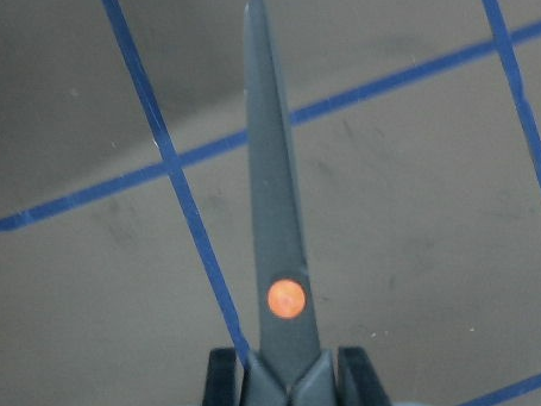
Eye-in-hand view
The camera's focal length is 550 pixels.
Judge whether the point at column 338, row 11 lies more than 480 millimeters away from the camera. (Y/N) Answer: N
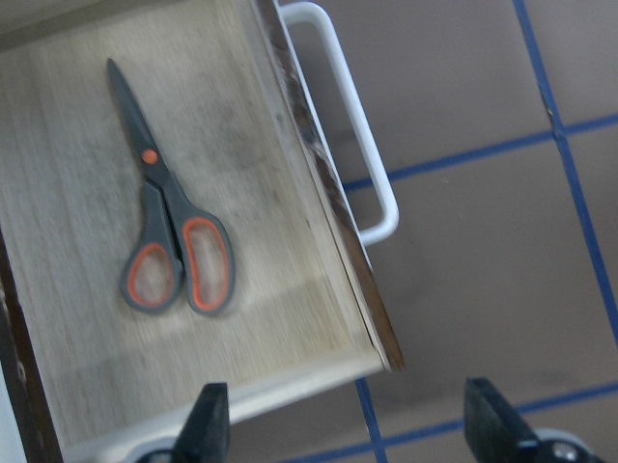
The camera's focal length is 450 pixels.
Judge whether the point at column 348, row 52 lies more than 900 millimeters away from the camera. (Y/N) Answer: N
